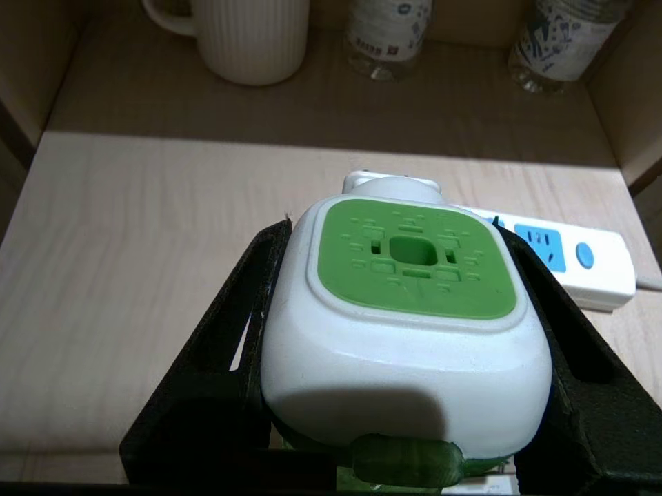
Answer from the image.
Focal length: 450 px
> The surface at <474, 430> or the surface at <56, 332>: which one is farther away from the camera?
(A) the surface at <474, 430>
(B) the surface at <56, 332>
B
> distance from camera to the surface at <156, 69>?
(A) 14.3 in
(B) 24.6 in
A
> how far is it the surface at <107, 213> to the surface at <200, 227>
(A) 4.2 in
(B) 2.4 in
B
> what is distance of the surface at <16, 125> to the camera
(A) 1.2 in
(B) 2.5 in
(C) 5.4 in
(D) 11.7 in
D
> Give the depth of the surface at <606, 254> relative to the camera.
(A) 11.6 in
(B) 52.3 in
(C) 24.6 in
A
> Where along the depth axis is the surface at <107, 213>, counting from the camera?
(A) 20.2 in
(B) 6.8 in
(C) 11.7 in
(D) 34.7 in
C
